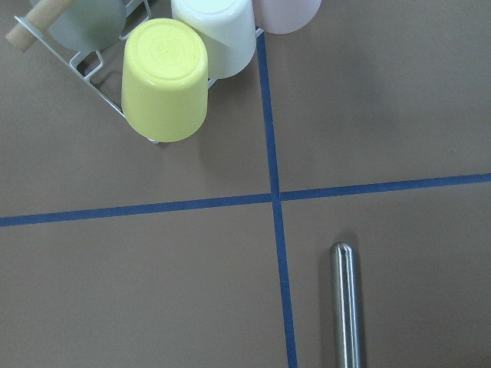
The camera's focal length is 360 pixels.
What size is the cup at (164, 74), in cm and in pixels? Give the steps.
Actual span ≈ 9.7 cm
Endpoints: (164, 18), (164, 141)
Span in pixels = 141 - 18 = 123 px
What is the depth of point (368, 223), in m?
0.395
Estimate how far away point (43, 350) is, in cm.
38.2
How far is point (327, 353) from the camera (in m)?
0.384
